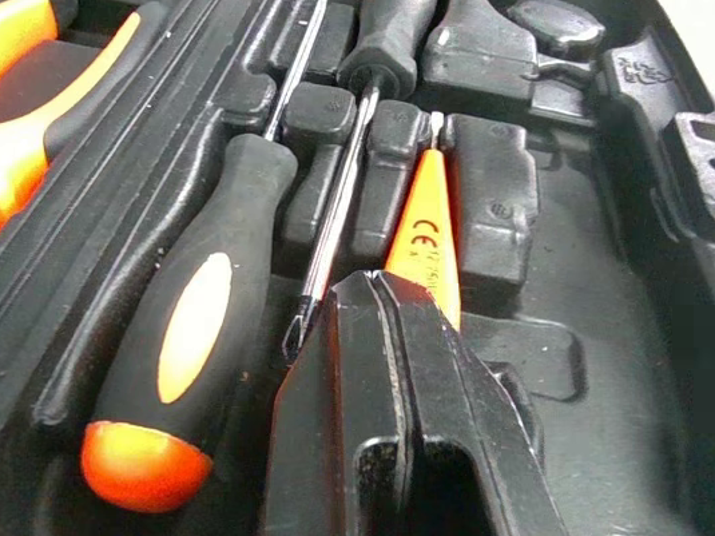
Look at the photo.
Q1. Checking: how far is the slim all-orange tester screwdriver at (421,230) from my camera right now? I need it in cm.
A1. 11.4 cm or so.

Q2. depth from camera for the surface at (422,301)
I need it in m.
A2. The surface at (422,301) sits about 0.084 m away.

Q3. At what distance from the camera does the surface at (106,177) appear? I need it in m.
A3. About 0.102 m from the camera.

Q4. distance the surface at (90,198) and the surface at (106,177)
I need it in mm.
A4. Roughly 6 mm in a straight line.

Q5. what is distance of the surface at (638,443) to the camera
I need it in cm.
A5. 10.7 cm.

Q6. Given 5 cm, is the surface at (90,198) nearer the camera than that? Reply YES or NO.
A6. NO.

